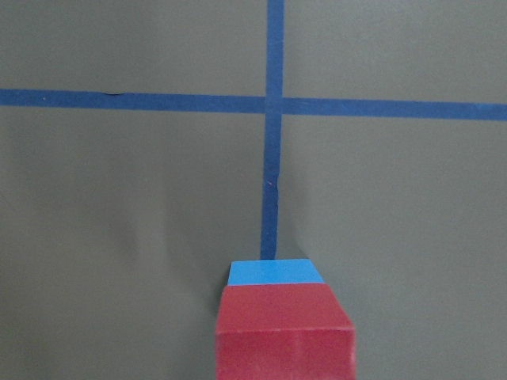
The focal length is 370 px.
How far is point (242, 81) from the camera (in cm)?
22.0
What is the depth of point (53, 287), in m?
0.230
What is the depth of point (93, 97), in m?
0.220
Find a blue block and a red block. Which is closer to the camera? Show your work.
Blue block: at (298, 271), depth ≈ 20.4 cm
Red block: at (280, 332), depth ≈ 13.4 cm
Compare the depths: 13.4 < 20.4
Closer: red block
